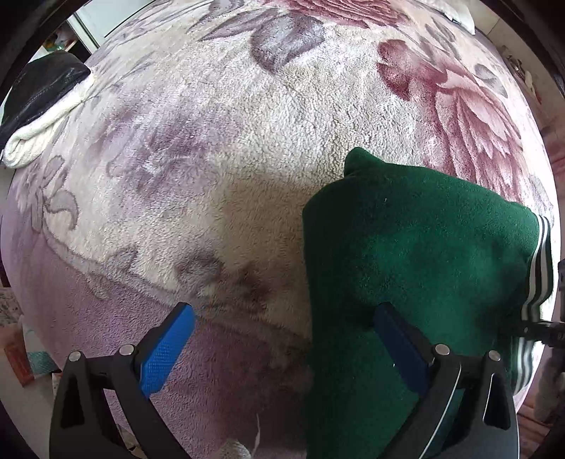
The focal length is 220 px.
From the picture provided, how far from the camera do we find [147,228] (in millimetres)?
188

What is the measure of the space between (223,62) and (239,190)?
206 mm

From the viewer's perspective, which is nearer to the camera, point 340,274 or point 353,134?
point 340,274

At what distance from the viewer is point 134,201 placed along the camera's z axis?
191 millimetres

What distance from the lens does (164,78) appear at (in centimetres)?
22.0

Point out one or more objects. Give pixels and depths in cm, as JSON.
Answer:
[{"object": "floral fleece blanket", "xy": [230, 148], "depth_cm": 20.0}, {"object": "dark green garment", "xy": [406, 265], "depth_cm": 11.1}]

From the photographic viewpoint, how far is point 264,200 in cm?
19.4

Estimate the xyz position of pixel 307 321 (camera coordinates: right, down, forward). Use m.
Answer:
(0.022, 0.072, 0.180)

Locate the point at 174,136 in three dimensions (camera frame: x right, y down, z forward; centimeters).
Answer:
(-11.9, -11.3, 20.3)

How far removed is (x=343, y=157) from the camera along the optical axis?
0.20 m

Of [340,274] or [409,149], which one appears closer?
[340,274]

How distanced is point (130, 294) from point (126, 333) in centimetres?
4.6

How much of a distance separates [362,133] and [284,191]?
0.11m

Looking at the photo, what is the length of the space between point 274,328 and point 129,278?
153 mm

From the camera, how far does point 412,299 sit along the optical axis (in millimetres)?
105

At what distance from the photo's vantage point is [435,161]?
20.7 cm

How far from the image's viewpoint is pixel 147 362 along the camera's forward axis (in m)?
0.06
